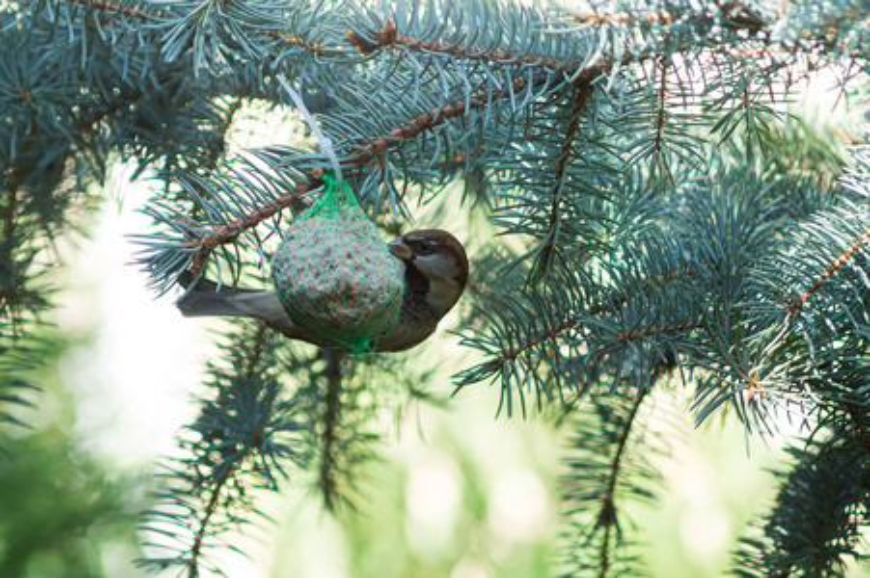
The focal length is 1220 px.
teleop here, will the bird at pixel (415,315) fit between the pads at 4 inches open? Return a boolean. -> True
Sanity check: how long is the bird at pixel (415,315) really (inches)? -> 5.4 inches
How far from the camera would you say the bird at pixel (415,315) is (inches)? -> 23.2 inches
